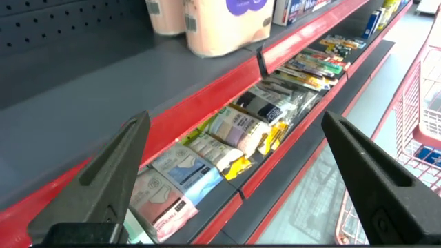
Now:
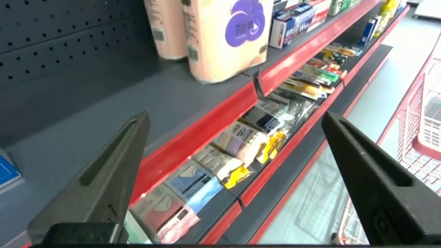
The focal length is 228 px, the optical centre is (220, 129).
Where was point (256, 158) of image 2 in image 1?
[258, 149]
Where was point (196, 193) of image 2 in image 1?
[194, 184]
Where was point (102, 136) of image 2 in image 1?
[88, 109]
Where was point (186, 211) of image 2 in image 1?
[184, 203]
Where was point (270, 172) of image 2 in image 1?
[272, 164]
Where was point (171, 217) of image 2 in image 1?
[169, 208]
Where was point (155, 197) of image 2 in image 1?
[151, 188]
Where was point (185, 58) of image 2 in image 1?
[182, 34]
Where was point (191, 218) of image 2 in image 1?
[189, 210]
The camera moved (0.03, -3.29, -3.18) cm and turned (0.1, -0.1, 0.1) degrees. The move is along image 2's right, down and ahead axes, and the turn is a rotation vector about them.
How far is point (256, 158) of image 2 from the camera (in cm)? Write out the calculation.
In image 1: (258, 149)
Lens distortion: small
Without the rotation = (258, 149) rotated by (-0.1, 0.1, -0.1) degrees = (258, 149)
Disparity in y = 149 - 158 = -9 px, too small to triangulate
Depth: about 78.6 cm
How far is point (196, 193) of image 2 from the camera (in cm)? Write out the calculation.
In image 1: (194, 184)
Lens distortion: small
Without the rotation = (194, 184) rotated by (-0.1, 0.1, -0.1) degrees = (194, 184)
Disparity in y = 184 - 193 = -9 px, too small to triangulate
Depth: about 66.0 cm
